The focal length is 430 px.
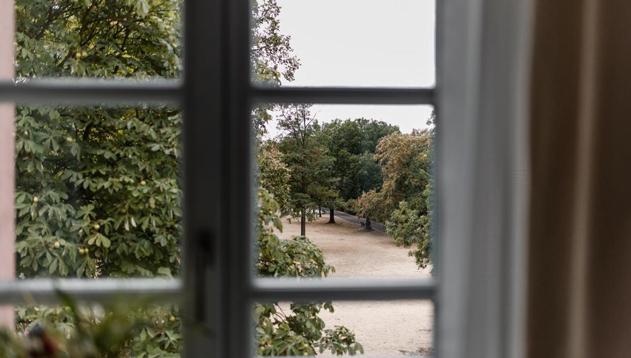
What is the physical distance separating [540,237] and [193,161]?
2.55 feet

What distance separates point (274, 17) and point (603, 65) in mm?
772

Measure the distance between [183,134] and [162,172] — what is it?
159mm

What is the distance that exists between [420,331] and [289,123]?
26.3 inches

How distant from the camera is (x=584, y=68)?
2.80 ft

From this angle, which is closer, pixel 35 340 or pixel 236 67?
pixel 35 340

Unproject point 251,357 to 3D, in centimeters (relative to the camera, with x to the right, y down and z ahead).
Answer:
(-16, 44, 107)

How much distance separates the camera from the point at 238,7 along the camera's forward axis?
1060 mm

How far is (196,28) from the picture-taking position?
1.04m

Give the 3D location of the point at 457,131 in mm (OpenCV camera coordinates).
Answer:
(329, -109, 993)

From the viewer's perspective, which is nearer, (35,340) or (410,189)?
(35,340)

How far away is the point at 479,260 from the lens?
90 cm

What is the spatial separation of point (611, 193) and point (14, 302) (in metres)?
1.35

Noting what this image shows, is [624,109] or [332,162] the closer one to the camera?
[624,109]

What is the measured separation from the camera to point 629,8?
2.77 ft

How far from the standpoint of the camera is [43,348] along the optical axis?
2.52 feet

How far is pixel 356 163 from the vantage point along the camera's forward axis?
3.86 ft

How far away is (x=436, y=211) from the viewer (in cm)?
111

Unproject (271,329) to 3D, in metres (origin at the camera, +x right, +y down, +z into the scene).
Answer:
(-0.12, 0.40, 1.14)

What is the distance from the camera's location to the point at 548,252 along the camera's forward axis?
0.85 metres

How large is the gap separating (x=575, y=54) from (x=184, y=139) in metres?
0.87
